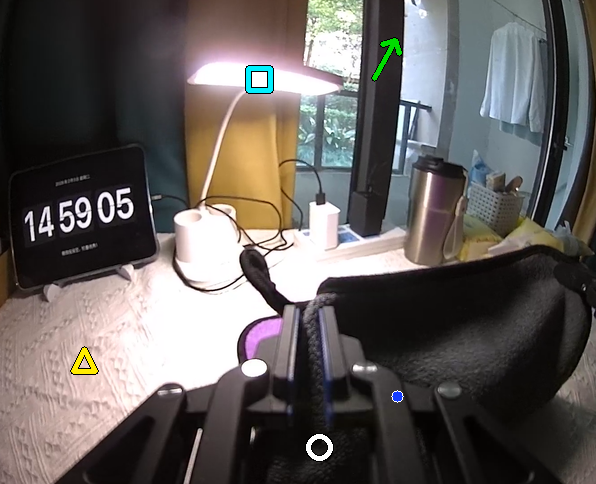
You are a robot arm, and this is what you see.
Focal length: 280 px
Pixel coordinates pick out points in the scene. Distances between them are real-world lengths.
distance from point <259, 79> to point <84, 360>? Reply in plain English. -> The Euclidean distance from point <259, 79> to point <84, 360> measures 0.320 metres.
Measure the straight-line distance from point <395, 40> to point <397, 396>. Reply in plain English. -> As the crow flies, point <395, 40> to point <397, 396> is 0.610 metres.
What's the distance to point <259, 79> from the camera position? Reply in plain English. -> From the lens, point <259, 79> is about 0.209 metres away.
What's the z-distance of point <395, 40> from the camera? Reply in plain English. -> Looking through the camera, point <395, 40> is about 0.425 metres away.
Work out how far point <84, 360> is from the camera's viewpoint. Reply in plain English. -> Along the camera's viewing axis, point <84, 360> is 0.195 metres out.
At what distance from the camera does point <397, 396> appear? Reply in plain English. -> The picture puts point <397, 396> at a depth of 0.063 metres.
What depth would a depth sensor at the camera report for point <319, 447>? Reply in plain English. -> The estimated depth of point <319, 447> from the camera is 0.083 metres.
